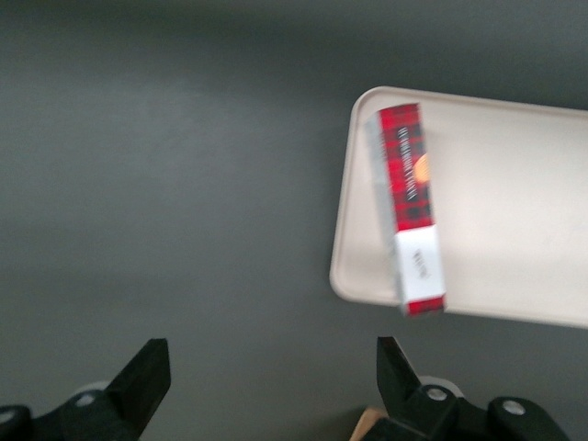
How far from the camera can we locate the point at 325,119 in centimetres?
44.0

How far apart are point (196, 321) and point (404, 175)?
32.4 cm

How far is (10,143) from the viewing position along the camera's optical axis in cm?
44.8

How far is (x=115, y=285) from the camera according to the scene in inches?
18.51

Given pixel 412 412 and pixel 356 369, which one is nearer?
pixel 412 412

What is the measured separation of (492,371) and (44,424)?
52.5 cm

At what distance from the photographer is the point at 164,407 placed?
491mm

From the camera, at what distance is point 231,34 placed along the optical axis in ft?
1.406

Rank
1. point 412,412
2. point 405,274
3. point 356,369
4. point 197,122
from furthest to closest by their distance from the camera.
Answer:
point 356,369, point 197,122, point 405,274, point 412,412

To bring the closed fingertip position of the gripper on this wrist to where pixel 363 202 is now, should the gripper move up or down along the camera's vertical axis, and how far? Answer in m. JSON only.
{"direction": "up", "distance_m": 0.081}

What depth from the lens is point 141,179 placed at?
452 mm

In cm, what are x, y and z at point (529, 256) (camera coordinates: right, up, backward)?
(29.9, -4.0, -45.5)

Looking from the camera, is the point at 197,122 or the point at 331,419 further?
the point at 331,419

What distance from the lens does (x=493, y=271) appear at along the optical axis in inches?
18.04

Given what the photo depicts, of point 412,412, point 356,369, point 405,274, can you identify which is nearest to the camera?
point 412,412

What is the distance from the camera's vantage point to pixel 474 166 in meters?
0.443

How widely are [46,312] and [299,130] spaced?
416 millimetres

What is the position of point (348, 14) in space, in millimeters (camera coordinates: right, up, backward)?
(62, 253, -424)

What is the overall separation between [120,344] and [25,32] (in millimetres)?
409

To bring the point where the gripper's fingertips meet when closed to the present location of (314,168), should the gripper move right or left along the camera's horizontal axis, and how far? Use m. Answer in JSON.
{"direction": "right", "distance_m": 0.035}

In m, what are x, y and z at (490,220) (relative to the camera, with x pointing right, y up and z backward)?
(0.245, 0.007, -0.450)

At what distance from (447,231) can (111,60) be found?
0.470m

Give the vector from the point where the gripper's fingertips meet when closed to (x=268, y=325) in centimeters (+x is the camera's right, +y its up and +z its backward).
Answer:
(-2.5, -8.1, -31.1)

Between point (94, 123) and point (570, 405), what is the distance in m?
0.728

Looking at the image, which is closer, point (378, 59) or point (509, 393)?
point (378, 59)

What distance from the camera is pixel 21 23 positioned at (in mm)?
430

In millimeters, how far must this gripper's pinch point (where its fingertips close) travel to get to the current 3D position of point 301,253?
299
